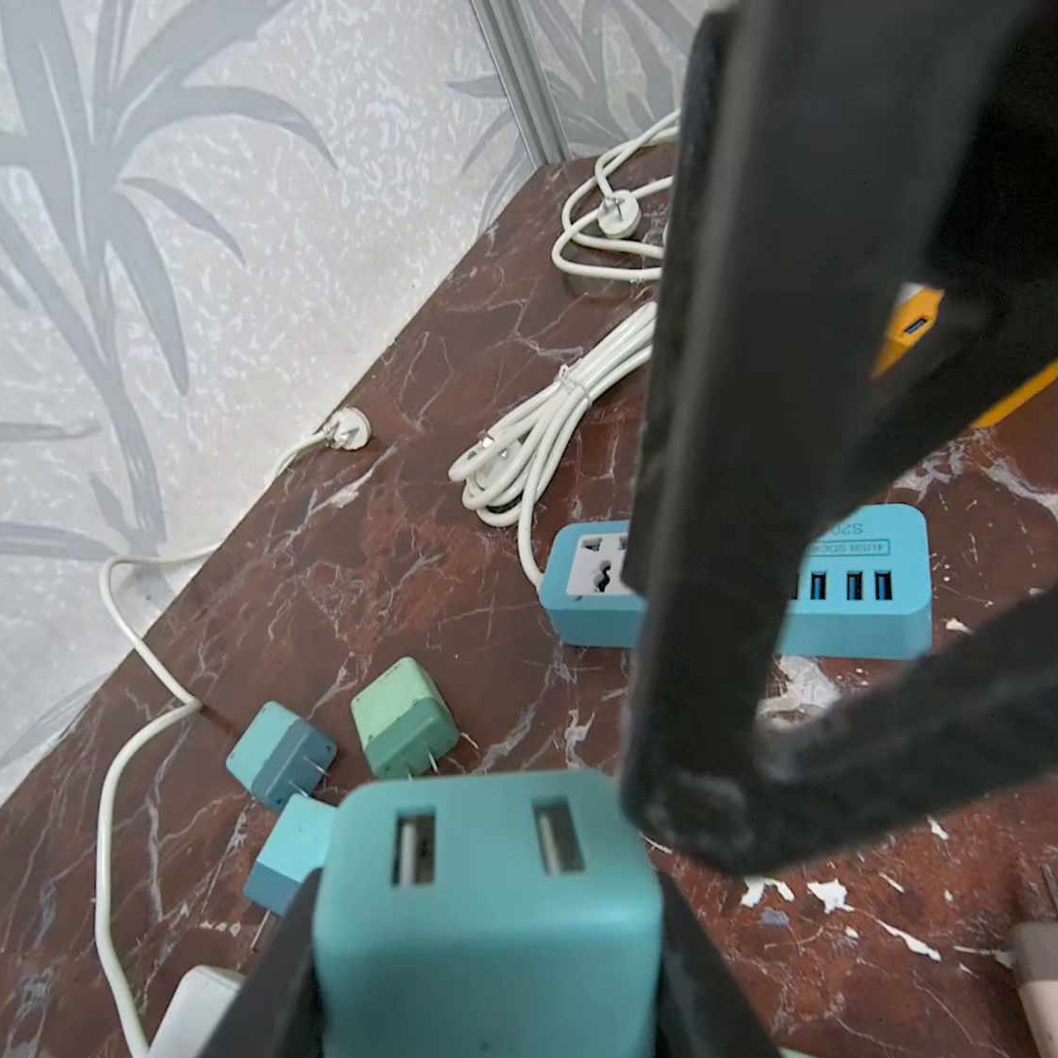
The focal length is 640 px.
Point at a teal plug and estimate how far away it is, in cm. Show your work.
Pixel: (484, 924)
Edges: (312, 943), (660, 943)
Span in the image = 660 − 312 = 348 px
True span ≈ 3.8 cm
Distance from the camera = focal length × true span / span in the image = 640 × 3.8 / 348 = 7.0 cm
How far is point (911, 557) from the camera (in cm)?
24.2
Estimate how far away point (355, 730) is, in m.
0.354
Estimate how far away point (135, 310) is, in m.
0.497
